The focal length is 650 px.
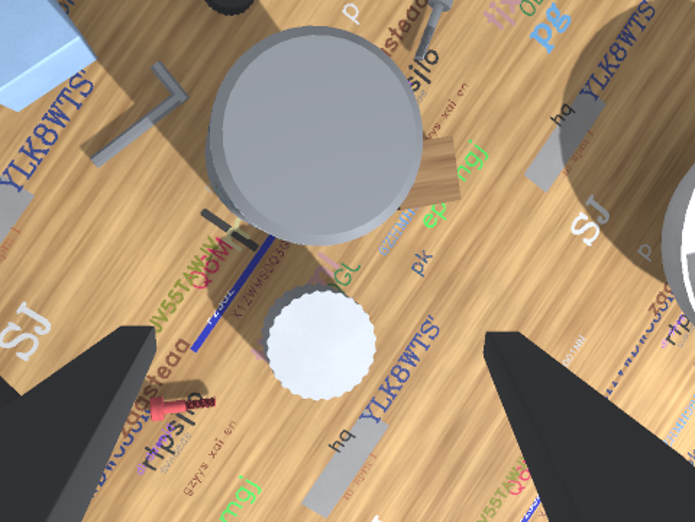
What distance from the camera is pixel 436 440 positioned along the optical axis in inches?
14.13

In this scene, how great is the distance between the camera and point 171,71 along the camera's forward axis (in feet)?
1.016

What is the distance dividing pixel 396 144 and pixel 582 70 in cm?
18.5

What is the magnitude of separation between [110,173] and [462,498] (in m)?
0.254

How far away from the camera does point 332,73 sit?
0.217 m

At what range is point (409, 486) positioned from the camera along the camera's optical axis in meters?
0.358

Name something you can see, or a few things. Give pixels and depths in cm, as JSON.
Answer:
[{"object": "hex key", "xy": [146, 119], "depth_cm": 30.4}, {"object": "block", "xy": [10, 45], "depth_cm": 25.3}, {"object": "cube", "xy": [435, 176], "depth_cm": 31.2}, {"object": "bolt", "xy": [175, 406], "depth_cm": 31.7}, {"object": "can", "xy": [314, 137], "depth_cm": 21.8}, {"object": "cap", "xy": [317, 341], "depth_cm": 31.1}]

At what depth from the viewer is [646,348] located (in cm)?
38.4

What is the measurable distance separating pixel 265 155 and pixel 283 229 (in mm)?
25

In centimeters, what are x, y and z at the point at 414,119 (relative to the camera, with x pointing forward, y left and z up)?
(22.5, -2.3, 4.9)

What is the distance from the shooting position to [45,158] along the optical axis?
0.986 feet

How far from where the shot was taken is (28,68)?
256 millimetres

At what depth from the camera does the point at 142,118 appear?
0.305m

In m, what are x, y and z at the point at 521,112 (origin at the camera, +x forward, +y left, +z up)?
(0.352, -0.093, 0.079)

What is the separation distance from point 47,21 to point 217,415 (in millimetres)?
196

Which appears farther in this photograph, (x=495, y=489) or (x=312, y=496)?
(x=495, y=489)
